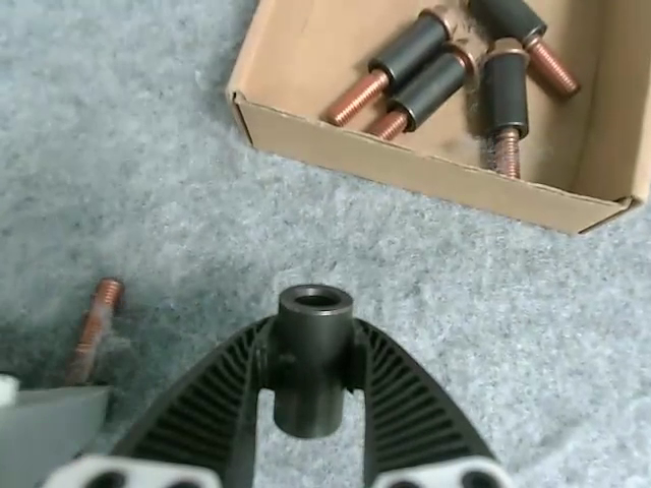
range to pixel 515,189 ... 16.8 cm
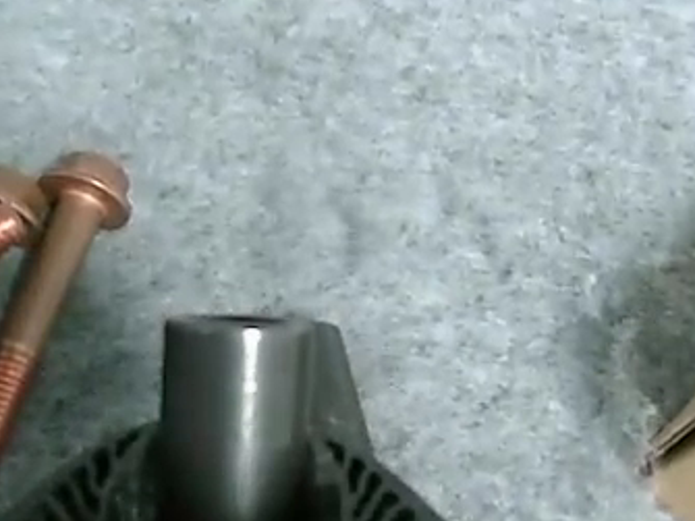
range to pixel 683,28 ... 27.1 cm
